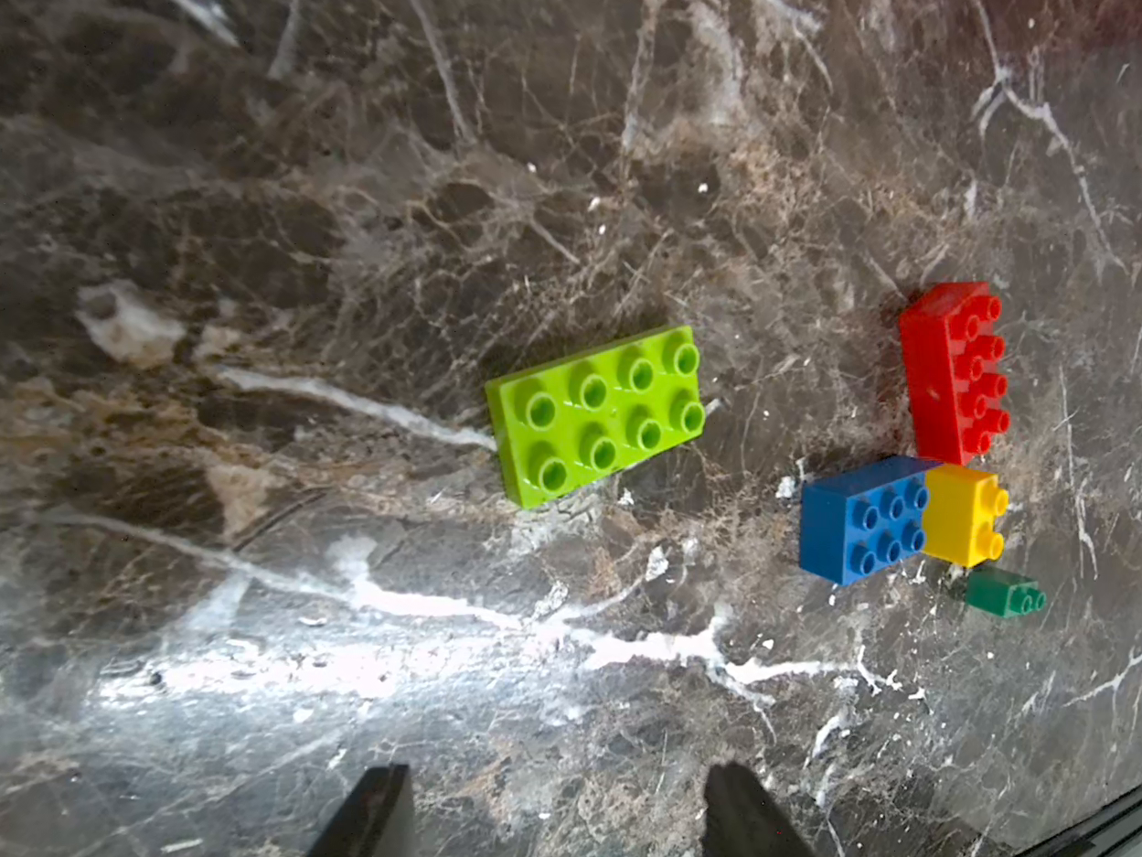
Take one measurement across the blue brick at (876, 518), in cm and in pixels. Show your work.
Actual size ≈ 5.1 cm
Edges: (800, 543), (927, 502)
Size in the image = √((927 − 800)² + (543 − 502)²) = 133 px
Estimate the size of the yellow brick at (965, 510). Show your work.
Actual size ≈ 3.4 cm
Edges: (962, 565), (968, 469)
Size in the image = √((968 − 962)² + (565 − 469)²) = 96 px
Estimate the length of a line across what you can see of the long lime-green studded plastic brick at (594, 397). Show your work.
Actual size ≈ 3.1 cm
Edges: (581, 353), (617, 470)
Size in the image = √((617 − 581)² + (470 − 353)²) = 122 px
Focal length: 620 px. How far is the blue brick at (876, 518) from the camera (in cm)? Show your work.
Depth = focal length × actual size / size in the image = 620 × 5.1 / 133 = 23.8 cm
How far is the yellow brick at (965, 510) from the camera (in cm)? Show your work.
Depth = focal length × actual size / size in the image = 620 × 3.4 / 96 = 22.0 cm
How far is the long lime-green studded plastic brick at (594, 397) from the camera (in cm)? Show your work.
Depth = focal length × actual size / size in the image = 620 × 3.1 / 122 = 15.8 cm
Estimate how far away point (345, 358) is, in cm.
13.9
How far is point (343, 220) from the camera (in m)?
0.13
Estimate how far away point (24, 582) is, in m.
0.12
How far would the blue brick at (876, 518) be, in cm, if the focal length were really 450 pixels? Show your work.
Depth = focal length × actual size / size in the image = 450 × 5.1 / 133 = 17.3 cm
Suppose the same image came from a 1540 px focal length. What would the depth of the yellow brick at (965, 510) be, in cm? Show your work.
Depth = focal length × actual size / size in the image = 1540 × 3.4 / 96 = 54.5 cm
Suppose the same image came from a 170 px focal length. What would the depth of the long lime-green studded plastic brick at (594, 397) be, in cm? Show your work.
Depth = focal length × actual size / size in the image = 170 × 3.1 / 122 = 4.3 cm
